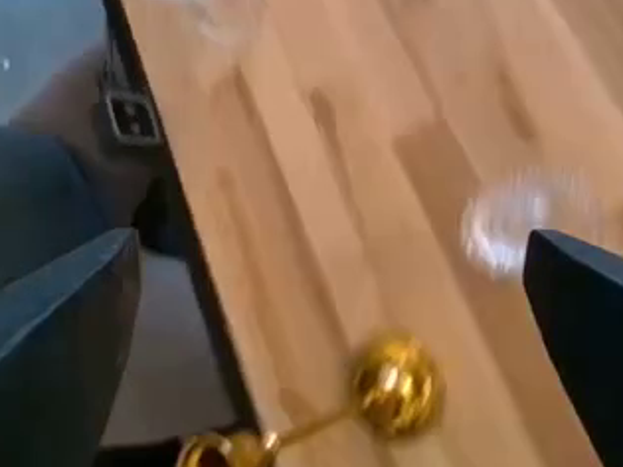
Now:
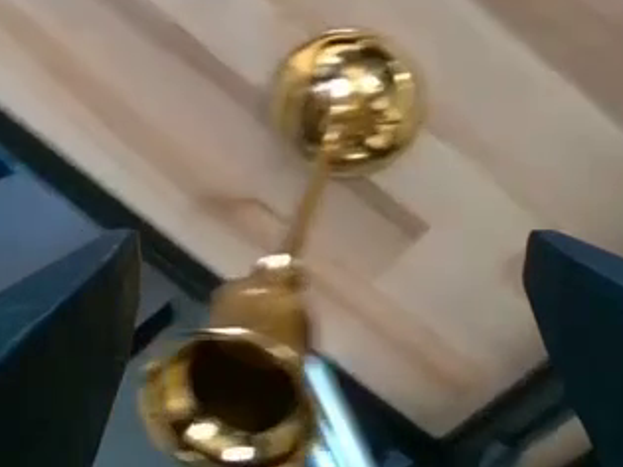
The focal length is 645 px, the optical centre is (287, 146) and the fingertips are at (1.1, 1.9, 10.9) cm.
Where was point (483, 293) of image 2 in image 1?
out of view
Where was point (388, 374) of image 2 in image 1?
out of view
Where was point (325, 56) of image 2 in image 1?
[392, 350]
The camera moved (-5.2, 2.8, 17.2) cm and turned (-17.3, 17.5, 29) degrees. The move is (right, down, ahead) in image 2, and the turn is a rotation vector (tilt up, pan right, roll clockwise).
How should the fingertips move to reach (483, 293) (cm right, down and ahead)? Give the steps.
Same point in image 1: out of view, so can't triangulate
Depth: about 32.2 cm
Right of the camera = (x - centre x) * depth / focal length = (483 - 287) * 32.2 / 645 = 9.8 cm
Down from the camera = (y - centre y) * depth / focal length = (293 - 146) * 32.2 / 645 = 7.3 cm
Offset = (right, down, depth) - fingertips = (9.8, 7.3, 32.2) - (1.1, 1.9, 10.9) = (8.7, 5.4, 21.3) cm
Between the fingers? no
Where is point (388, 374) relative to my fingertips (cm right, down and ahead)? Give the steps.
Same point in image 1: out of view, so can't triangulate
Depth: about 35.3 cm
Right of the camera = (x - centre x) * depth / focal length = (388 - 287) * 35.3 / 645 = 5.5 cm
Down from the camera = (y - centre y) * depth / focal length = (374 - 146) * 35.3 / 645 = 12.5 cm
Offset = (right, down, depth) - fingertips = (5.5, 12.5, 35.3) - (1.1, 1.9, 10.9) = (4.4, 10.6, 24.4) cm
Between the fingers? no
